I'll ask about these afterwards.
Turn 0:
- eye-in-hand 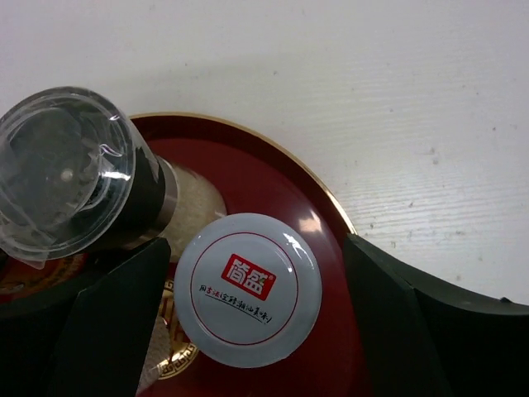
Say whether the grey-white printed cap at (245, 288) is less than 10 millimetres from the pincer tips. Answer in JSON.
{"estimate": false}
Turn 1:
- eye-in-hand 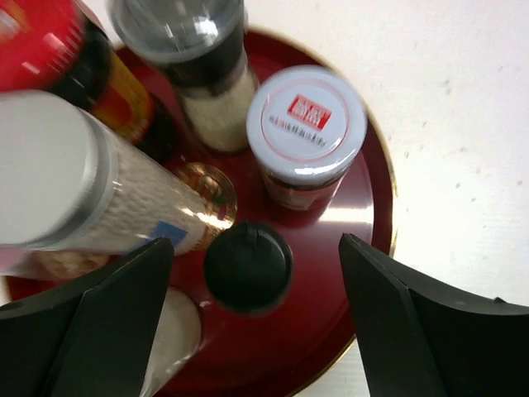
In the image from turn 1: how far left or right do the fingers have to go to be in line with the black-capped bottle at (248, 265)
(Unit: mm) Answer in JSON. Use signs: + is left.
{"left_mm": 3}
